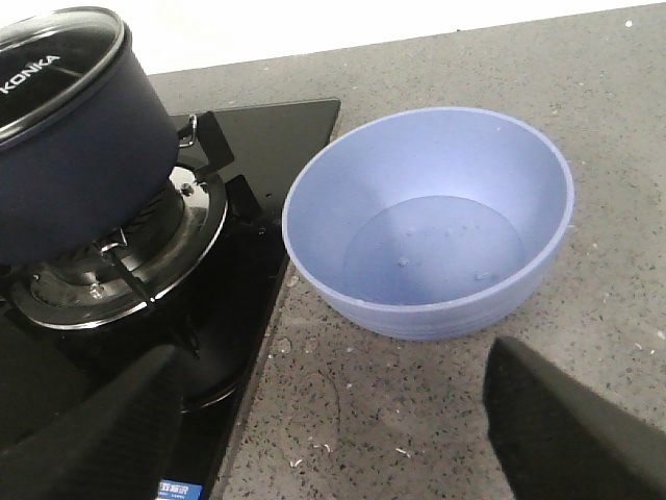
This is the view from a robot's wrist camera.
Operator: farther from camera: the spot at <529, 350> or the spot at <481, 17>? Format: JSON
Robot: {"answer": "spot at <481, 17>"}
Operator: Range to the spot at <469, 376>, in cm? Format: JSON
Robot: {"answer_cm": 27}
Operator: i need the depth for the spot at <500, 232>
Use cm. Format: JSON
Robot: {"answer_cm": 30}
